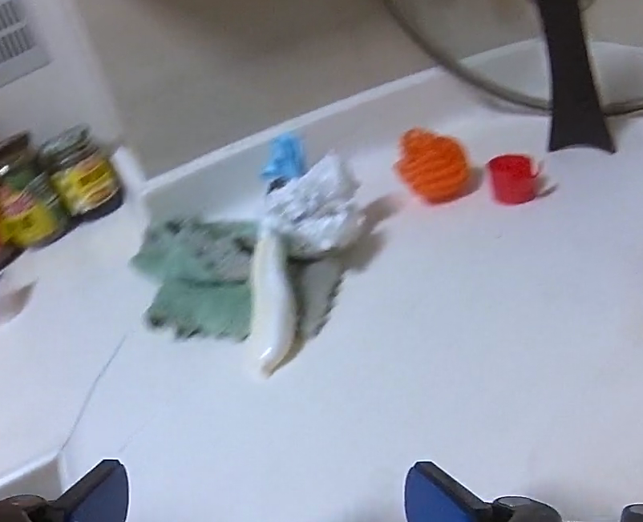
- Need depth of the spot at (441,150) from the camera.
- Estimated at 44.2 cm.
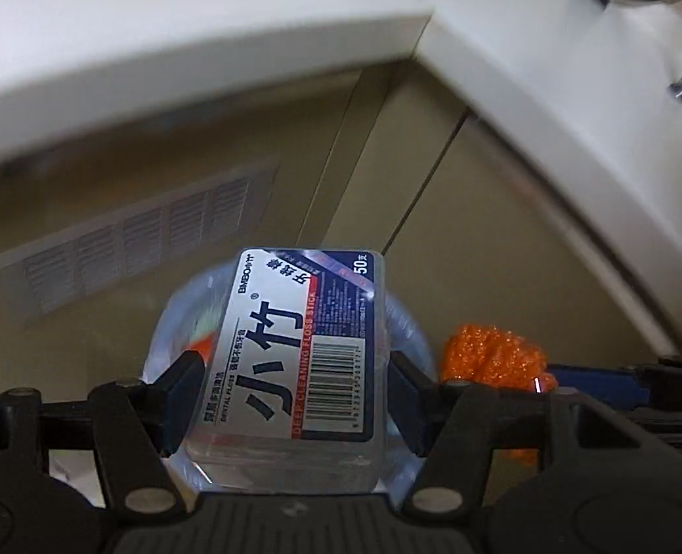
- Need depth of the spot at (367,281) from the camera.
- Estimated at 16.2 cm.
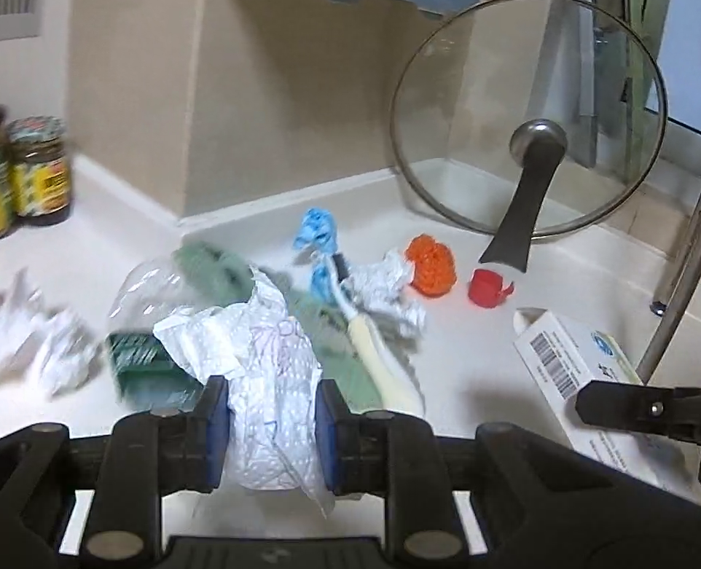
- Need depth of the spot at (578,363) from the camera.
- Estimated at 23.3 cm.
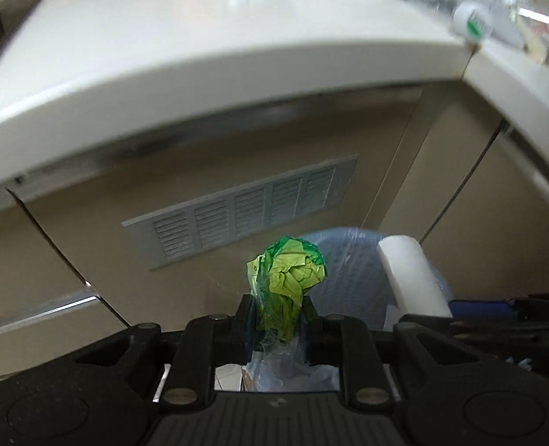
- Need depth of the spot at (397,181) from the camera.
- Estimated at 40.1 cm.
